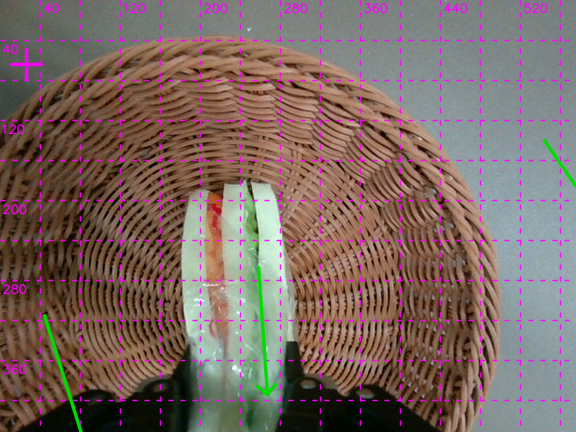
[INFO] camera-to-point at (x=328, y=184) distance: 20.8 centimetres
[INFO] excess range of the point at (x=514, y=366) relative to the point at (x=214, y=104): 5.8 centimetres
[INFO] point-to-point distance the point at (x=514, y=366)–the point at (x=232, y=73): 26.4 centimetres
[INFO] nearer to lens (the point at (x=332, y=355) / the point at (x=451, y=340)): The point at (x=451, y=340)
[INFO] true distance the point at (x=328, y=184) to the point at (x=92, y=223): 14.7 centimetres
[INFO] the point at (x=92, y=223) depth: 21.4 centimetres
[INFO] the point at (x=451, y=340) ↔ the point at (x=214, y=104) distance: 18.3 centimetres
